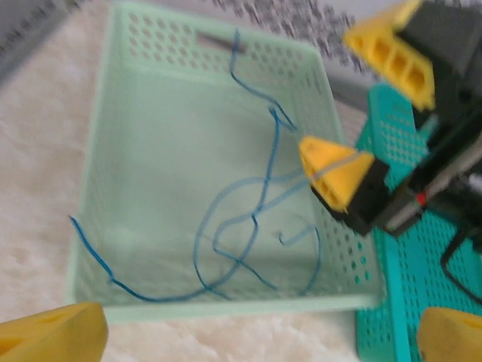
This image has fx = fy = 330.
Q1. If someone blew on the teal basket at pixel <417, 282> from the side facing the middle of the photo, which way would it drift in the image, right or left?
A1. right

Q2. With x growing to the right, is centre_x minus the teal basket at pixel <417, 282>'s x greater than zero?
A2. no

